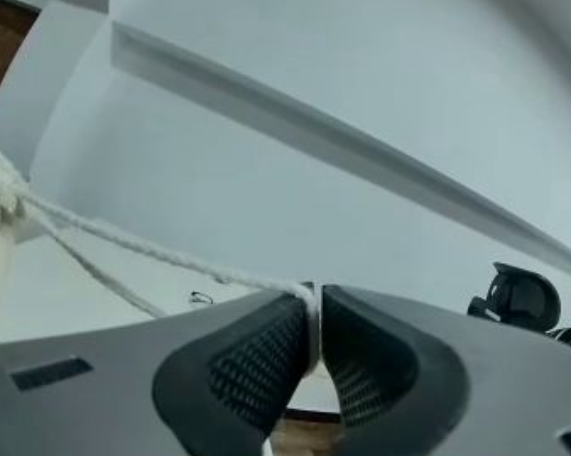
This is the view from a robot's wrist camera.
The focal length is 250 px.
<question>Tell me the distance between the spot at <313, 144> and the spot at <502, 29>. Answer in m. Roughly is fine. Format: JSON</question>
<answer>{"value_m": 1.54}</answer>
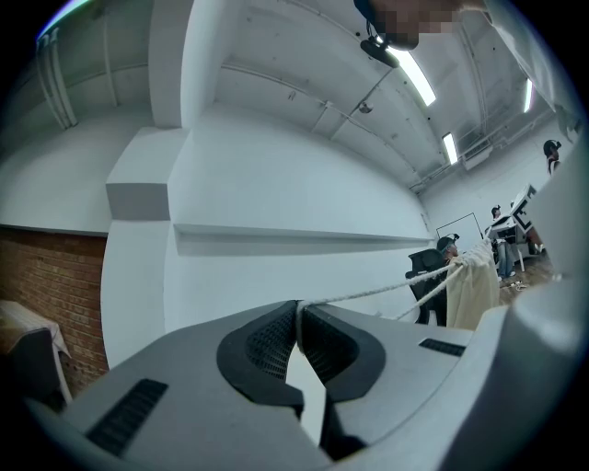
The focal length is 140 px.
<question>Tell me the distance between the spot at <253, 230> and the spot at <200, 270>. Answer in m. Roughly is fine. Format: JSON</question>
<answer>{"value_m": 0.45}</answer>
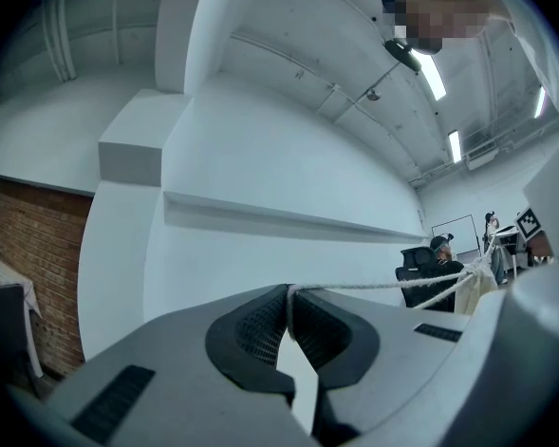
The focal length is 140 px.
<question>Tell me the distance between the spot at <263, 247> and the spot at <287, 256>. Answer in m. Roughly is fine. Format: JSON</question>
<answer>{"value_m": 0.21}</answer>
